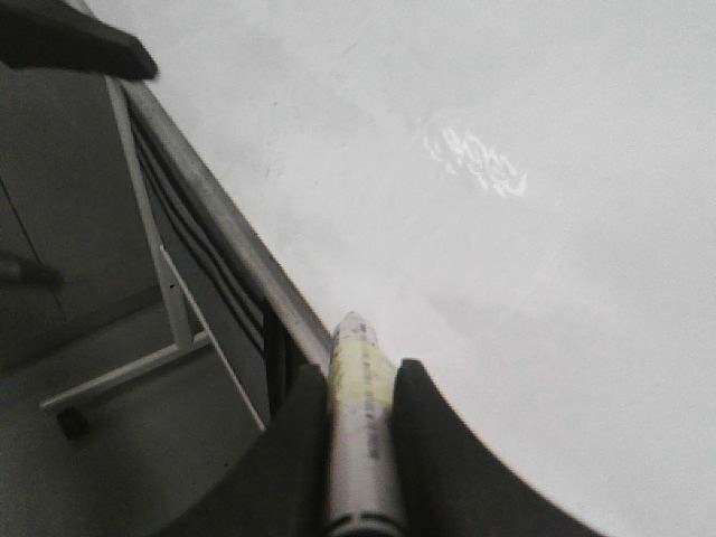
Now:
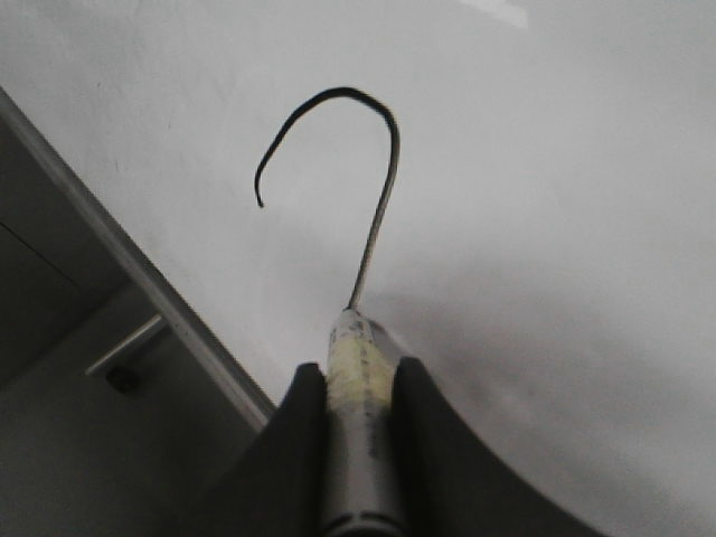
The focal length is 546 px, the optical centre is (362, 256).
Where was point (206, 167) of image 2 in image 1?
[371, 182]
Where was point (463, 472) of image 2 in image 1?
on the gripper
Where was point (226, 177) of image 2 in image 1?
[390, 193]
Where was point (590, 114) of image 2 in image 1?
out of view
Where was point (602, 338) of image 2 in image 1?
out of view
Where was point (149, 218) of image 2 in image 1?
[287, 219]
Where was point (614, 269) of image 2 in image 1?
out of view
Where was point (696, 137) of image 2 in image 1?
out of view
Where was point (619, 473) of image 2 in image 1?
out of view
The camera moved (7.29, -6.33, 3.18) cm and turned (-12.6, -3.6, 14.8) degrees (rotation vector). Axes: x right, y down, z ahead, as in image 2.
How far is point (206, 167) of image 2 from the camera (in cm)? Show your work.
Match in image 1: (371, 182)
Lens distortion: small
Corrected for the turn = (371, 182) rotated by (12.6, 3.6, -14.8) degrees = (370, 51)
Parallax in x = 370 - 206 = 164 px
Pixels from centre = 370 - 362 = 8 px
Depth = (focal length * move right - pixels from centre * move ahead) / parallax = (546 * 7.29 - 8 * 3.18) / 164 = (3980.34 - 25.44) / 164 = 3954.9 / 164 = 24.1 cm
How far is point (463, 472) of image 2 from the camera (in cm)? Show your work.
Match in image 1: it moves with the camera, so can't triangulate
Estimated depth: about 7.4 cm
